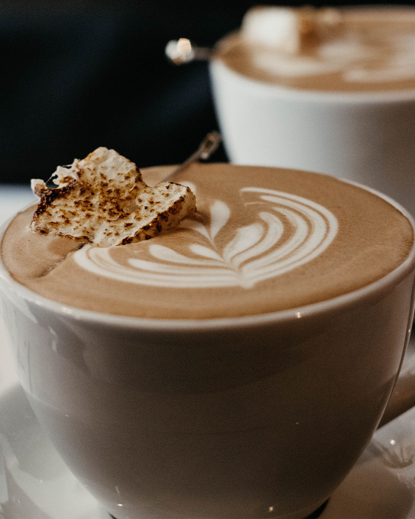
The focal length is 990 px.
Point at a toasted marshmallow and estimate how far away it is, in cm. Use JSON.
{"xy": [107, 202], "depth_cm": 24.3}
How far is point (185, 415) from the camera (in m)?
0.206
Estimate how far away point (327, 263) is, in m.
0.215
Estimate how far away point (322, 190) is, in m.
0.255
